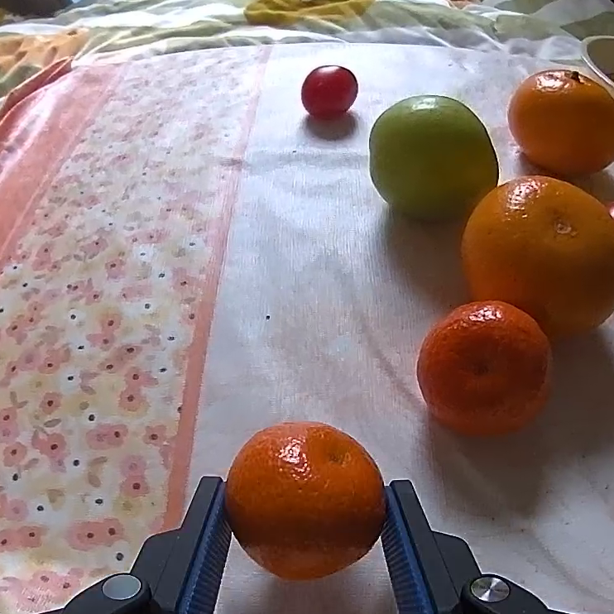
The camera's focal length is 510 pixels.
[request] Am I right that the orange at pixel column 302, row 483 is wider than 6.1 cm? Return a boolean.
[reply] false
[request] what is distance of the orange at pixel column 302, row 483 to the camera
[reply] The camera sees the orange at pixel column 302, row 483 at a depth of 101 mm.
